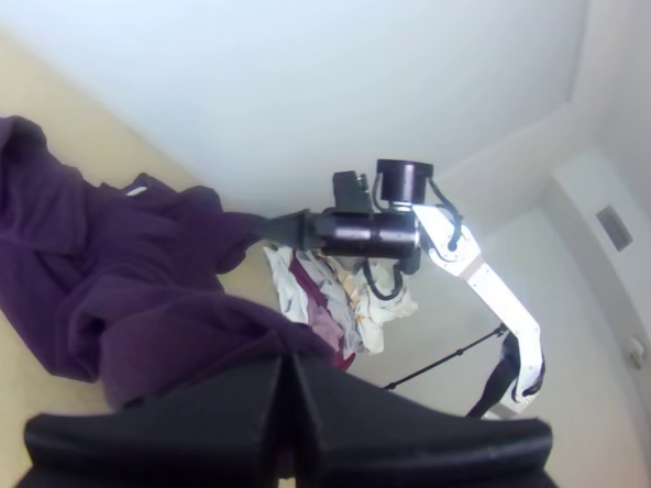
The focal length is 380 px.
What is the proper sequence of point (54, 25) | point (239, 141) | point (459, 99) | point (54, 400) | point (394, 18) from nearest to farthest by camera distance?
point (54, 400)
point (54, 25)
point (394, 18)
point (239, 141)
point (459, 99)

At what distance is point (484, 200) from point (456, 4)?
112.8 centimetres

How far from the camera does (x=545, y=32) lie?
2.852 feet

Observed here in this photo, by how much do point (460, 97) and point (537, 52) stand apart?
0.33 metres

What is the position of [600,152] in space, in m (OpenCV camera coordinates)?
(1.607, -0.546, 1.726)

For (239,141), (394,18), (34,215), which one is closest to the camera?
(34,215)

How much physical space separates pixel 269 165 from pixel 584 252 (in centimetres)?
186.0

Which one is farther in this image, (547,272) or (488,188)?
(547,272)

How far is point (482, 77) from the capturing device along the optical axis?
95.2 centimetres

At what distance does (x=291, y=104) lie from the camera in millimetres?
786

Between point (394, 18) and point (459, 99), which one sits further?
point (459, 99)

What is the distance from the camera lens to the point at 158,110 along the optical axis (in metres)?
0.64

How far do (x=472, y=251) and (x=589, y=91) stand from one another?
4.609 ft

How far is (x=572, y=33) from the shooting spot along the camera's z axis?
0.90m

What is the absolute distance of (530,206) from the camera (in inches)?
81.11

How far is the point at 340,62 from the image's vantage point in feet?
2.42

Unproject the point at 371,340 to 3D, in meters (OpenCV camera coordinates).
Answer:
(0.105, 0.214, 0.828)

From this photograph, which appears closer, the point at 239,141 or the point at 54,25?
the point at 54,25

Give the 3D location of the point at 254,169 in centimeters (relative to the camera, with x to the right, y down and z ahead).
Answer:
(-17.1, -18.3, 90.7)

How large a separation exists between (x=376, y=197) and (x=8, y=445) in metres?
0.47

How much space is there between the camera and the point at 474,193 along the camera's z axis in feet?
5.18

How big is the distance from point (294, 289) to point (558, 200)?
1800 mm

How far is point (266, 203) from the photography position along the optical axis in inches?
41.16
